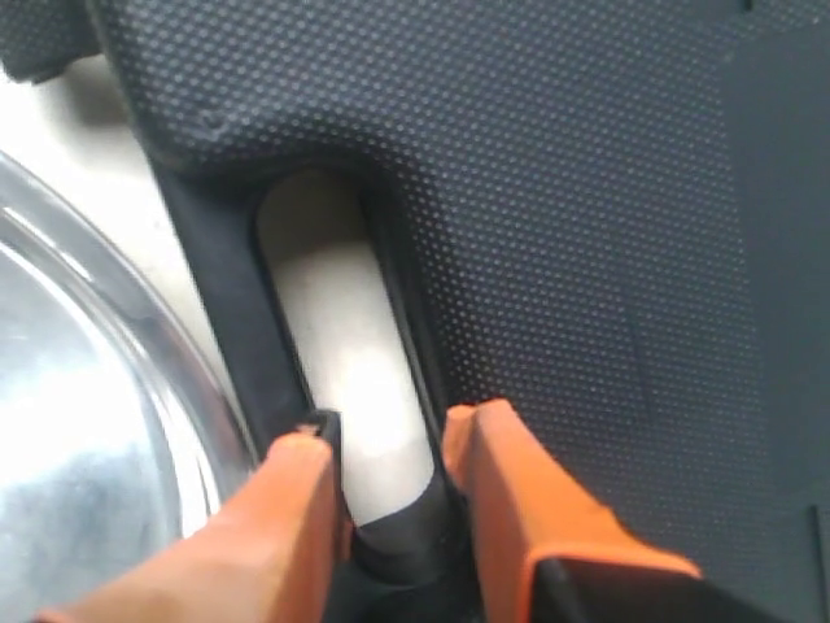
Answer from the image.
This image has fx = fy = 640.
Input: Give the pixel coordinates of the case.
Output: (584,195)
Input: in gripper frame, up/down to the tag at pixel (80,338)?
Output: The camera can't see the tag from here.
